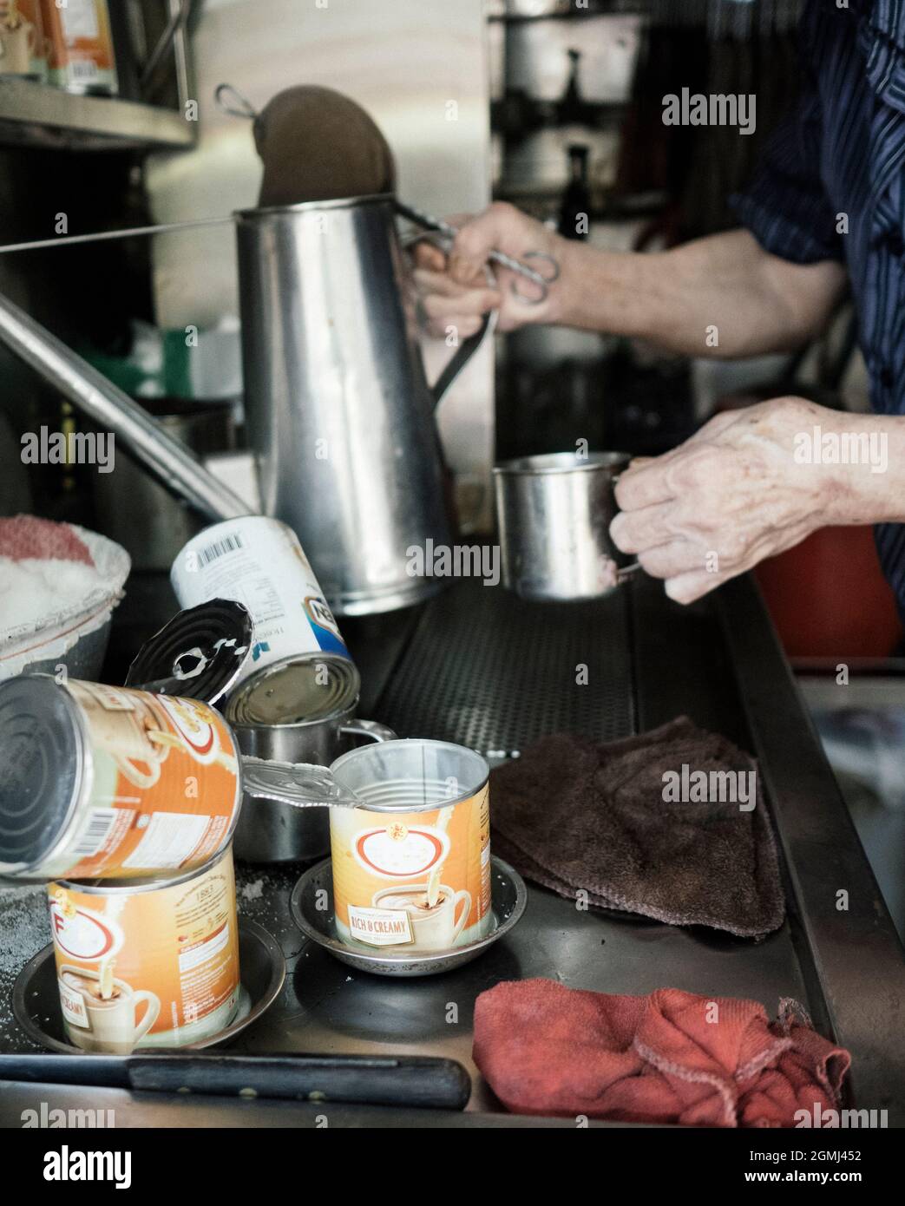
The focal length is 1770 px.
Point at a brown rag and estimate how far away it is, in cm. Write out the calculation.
Position in the image: (639, 830)
Edge pixels: (493, 779), (777, 875)
Size in the image = sqrt((777 - 493)**2 + (875 - 779)**2) = 300 px
Actual size ~ 15.5 cm
Distance = focal length * actual size / size in the image = 1770 * 15.5 / 300 = 91.5 cm
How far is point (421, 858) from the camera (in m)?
0.768
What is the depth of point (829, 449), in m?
0.940
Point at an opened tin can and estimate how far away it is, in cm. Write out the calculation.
Position in the image: (411, 847)
Edge pixels: (411, 741), (411, 951)
Size in the image = 951 - 741 = 210 px
Actual size ~ 9.3 cm
Distance = focal length * actual size / size in the image = 1770 * 9.3 / 210 = 78.4 cm
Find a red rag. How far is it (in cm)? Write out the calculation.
Position in the image: (652, 1055)
Edge pixels: (475, 1038), (843, 1077)
Size in the image = sqrt((843 - 475)**2 + (1077 - 1038)**2) = 370 px
Actual size ~ 15.0 cm
Distance = focal length * actual size / size in the image = 1770 * 15.0 / 370 = 71.8 cm
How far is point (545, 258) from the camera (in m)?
1.320
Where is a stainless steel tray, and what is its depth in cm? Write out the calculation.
Position in the image: (403, 961)
Edge pixels: (297, 925), (519, 918)
Size in the image = sqrt((519 - 297)**2 + (925 - 918)**2) = 222 px
Actual size ~ 10.3 cm
Distance = focal length * actual size / size in the image = 1770 * 10.3 / 222 = 82.1 cm
